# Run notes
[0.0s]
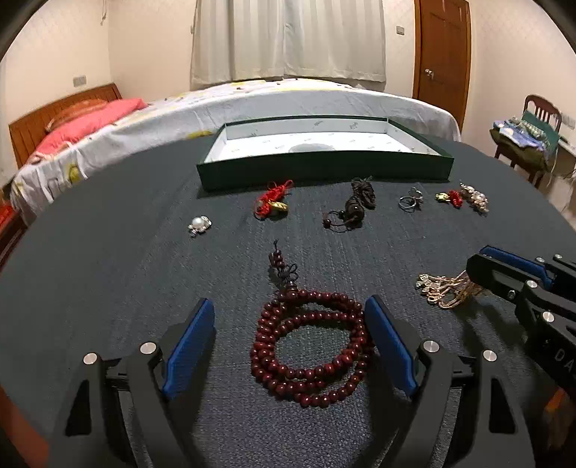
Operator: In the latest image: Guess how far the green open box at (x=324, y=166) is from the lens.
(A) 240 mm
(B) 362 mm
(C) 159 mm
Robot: A
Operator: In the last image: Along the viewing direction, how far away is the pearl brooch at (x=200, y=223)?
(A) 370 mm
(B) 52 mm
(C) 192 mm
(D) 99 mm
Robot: C
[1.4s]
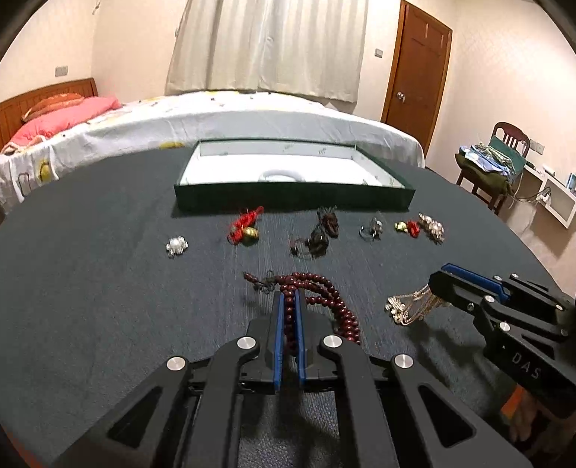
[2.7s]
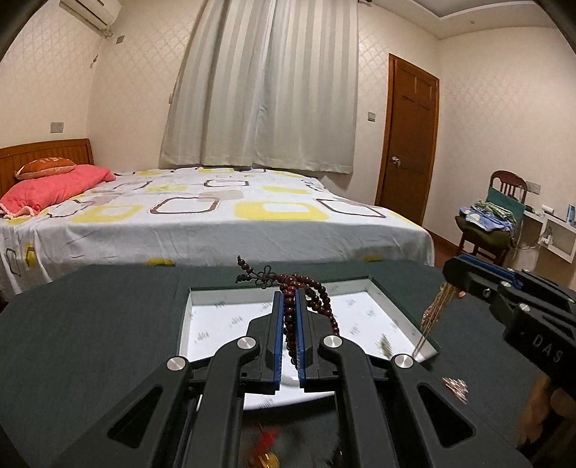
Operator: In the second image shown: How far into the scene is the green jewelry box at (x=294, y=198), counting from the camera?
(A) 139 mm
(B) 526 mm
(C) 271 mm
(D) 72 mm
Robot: C
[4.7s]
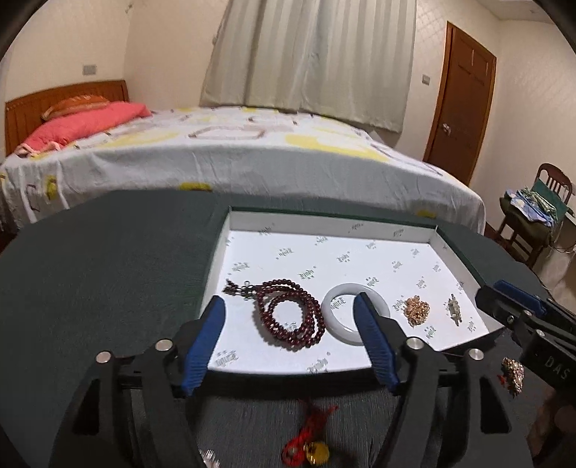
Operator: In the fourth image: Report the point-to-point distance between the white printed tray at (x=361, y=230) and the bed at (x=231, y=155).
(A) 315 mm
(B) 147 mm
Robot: A
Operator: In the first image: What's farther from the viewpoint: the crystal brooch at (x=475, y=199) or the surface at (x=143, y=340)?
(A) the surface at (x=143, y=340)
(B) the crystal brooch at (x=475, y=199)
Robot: B
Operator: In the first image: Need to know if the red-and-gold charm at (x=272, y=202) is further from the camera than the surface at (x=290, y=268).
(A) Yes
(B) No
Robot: A
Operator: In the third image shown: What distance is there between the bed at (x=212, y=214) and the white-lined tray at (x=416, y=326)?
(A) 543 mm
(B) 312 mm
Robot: A
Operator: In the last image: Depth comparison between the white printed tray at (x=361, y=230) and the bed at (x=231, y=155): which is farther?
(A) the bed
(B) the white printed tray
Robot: A
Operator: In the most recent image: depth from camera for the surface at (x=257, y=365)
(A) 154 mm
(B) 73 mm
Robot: A
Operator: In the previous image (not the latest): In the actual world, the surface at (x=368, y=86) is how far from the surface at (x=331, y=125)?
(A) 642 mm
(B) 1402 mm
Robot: A
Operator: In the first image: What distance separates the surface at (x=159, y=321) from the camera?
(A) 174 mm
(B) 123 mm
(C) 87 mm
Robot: B
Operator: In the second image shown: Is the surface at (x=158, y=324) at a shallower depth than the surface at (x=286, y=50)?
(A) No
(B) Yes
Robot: B
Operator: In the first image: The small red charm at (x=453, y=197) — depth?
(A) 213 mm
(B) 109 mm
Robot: A
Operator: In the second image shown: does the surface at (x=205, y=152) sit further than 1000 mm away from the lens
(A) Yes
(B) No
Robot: B
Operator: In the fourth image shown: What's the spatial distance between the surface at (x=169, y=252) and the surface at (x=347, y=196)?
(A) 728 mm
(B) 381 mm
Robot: B
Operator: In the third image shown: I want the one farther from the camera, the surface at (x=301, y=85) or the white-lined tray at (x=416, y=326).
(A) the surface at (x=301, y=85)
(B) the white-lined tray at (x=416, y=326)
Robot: A
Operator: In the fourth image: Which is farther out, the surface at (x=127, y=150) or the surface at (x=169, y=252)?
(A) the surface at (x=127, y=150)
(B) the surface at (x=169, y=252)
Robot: A
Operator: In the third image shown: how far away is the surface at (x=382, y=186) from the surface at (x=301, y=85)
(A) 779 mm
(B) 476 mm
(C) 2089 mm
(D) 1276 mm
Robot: D
